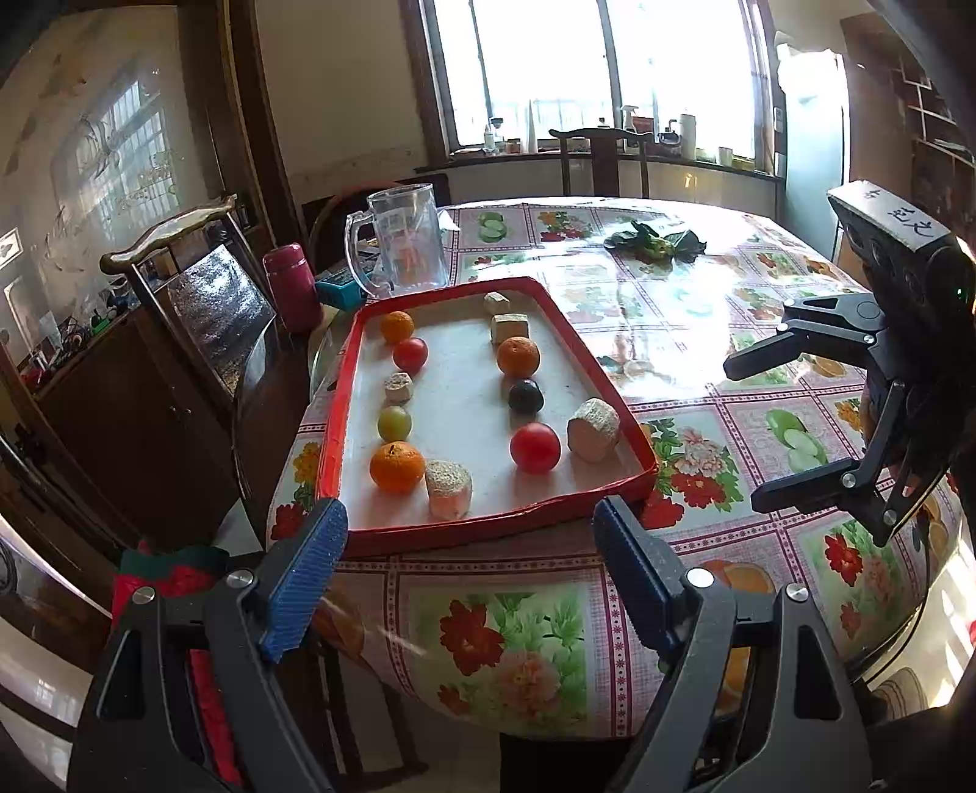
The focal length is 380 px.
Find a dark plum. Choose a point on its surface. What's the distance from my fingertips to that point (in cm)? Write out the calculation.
Where the fingertips would meet: pixel (468, 497), depth ≈ 13.1 cm
Dark plum: pixel (525, 397), depth ≈ 27.2 cm
Ahead = object depth - fingertip depth = 27.2 - 13.1 = 14.1 cm
Right of the fingertips ≈ 4.2 cm
Down from the fingertips ≈ -3.7 cm
Total distance = sqrt(ahead^2 + right^2 + down^2) = sqrt(14.1^2 + 4.2^2 + (-3.7)^2) = 15.2 cm
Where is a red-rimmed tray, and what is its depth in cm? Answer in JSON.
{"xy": [488, 525], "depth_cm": 18.8}
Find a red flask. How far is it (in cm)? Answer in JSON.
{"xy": [291, 287], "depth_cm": 49.5}
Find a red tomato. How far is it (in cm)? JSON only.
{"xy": [410, 355], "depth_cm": 33.4}
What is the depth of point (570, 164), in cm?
138.7
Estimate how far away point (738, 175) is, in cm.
126.1
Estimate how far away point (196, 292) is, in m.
0.557
